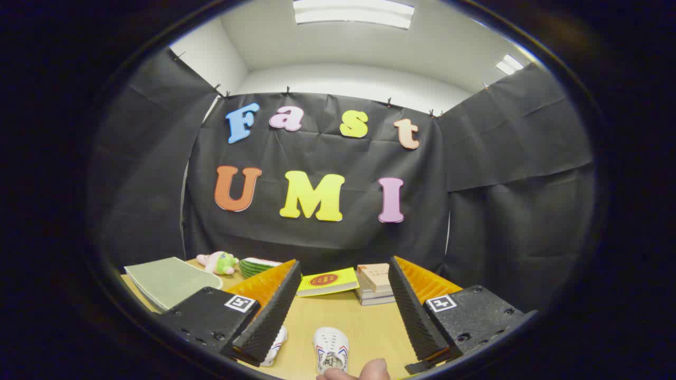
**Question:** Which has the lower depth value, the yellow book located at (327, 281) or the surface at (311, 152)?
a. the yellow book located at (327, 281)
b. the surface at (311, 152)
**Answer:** a

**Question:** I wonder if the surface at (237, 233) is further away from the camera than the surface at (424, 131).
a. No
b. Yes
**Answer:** a

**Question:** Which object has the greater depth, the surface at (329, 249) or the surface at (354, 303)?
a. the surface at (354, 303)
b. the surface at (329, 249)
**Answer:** b

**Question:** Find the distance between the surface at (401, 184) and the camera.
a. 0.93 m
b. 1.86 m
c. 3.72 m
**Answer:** a

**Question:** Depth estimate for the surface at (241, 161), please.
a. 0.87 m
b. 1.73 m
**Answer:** a

